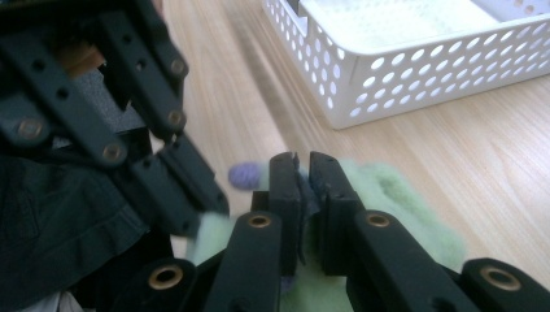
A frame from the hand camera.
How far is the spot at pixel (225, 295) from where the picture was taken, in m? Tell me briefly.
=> The camera is separated from the spot at pixel (225, 295) by 0.048 m.
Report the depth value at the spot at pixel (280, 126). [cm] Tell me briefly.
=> The spot at pixel (280, 126) has a depth from the camera of 23.3 cm.
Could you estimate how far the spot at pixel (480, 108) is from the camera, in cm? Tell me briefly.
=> The range from the camera to the spot at pixel (480, 108) is 25.2 cm.
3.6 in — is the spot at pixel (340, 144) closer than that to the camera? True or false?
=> False
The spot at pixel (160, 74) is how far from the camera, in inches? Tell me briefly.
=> Looking through the camera, the spot at pixel (160, 74) is about 4.5 in away.
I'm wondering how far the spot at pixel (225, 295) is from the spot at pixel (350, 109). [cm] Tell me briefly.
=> distance from the spot at pixel (350, 109) to the spot at pixel (225, 295) is roughly 18.2 cm
